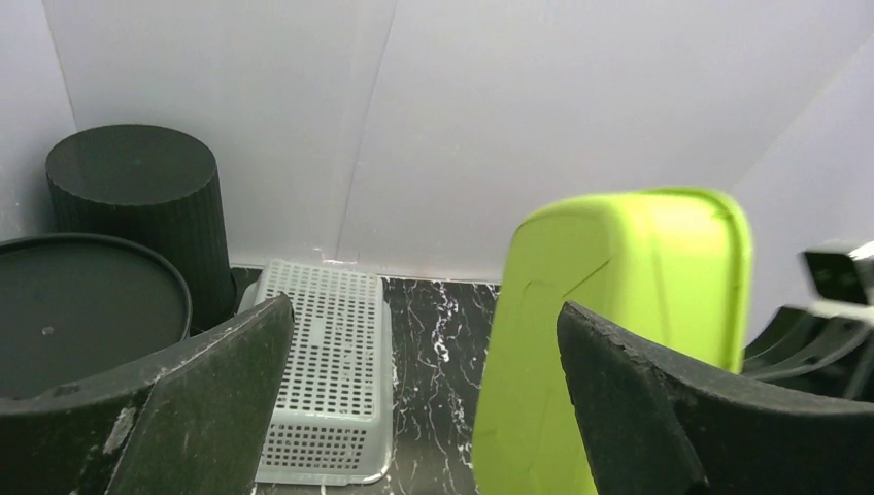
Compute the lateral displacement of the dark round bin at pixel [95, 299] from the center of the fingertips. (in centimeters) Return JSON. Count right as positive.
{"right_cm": -32.5}
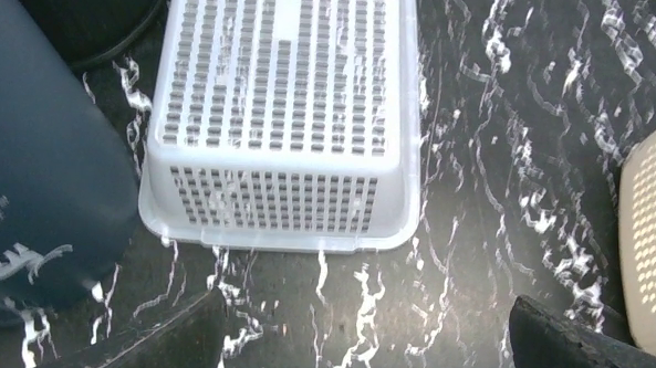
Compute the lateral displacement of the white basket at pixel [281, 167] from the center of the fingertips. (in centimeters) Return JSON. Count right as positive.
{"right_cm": -6.9}
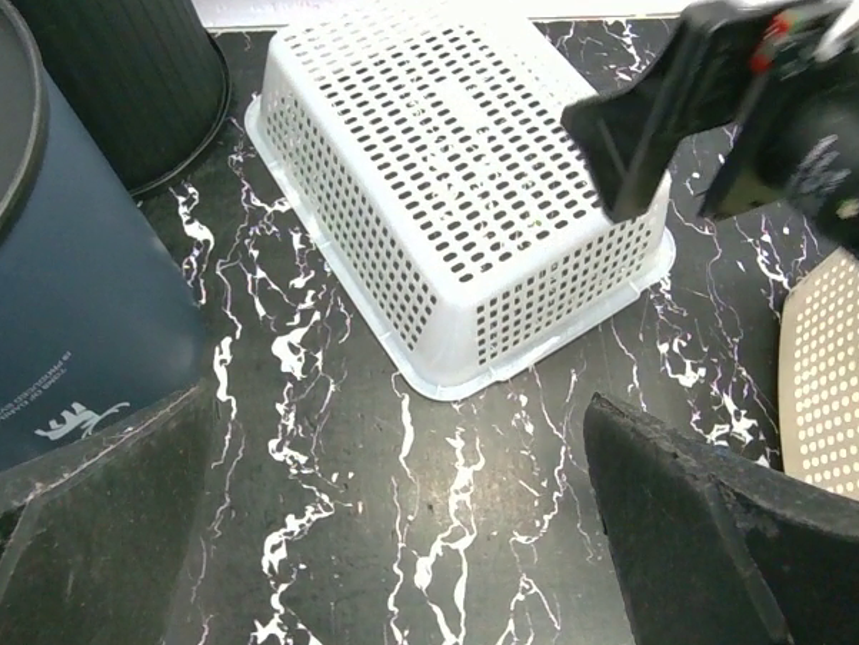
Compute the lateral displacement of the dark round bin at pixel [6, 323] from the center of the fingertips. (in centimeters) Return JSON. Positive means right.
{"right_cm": -17.9}
